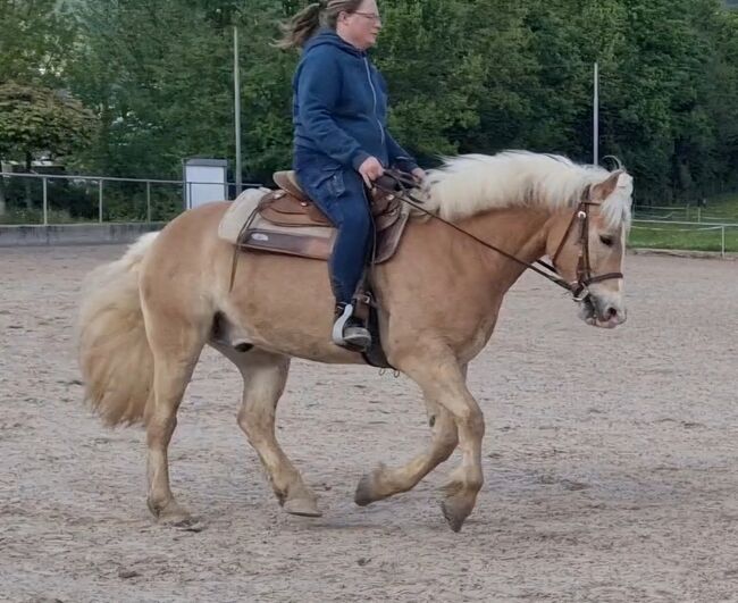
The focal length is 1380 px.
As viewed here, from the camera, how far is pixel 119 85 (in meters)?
39.6

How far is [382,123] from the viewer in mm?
6926

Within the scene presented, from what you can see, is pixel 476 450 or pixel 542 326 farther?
pixel 542 326

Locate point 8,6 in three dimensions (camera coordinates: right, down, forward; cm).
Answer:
(-922, -755, 3522)

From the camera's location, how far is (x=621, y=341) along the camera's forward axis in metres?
14.6

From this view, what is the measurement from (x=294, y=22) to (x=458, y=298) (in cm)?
173

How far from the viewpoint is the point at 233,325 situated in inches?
281

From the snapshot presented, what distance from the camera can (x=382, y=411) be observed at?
10.1 m

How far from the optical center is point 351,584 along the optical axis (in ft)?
18.2

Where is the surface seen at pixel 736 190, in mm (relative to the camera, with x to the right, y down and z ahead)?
(20007, -6061, 75000)

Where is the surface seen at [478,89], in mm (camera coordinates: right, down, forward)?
(3200, -6202, 40219)

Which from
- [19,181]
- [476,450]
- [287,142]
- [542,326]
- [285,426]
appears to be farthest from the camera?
[287,142]

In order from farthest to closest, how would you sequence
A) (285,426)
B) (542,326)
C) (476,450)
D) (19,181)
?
(19,181) > (542,326) > (285,426) > (476,450)

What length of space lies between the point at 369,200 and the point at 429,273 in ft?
1.58

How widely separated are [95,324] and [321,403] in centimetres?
309

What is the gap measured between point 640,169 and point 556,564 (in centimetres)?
5622

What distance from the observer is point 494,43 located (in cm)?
4184

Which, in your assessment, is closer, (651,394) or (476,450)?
(476,450)

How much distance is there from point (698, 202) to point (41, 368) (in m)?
58.6

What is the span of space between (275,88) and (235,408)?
28.9 meters

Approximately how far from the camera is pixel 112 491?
740 cm

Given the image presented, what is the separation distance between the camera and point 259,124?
3816 cm
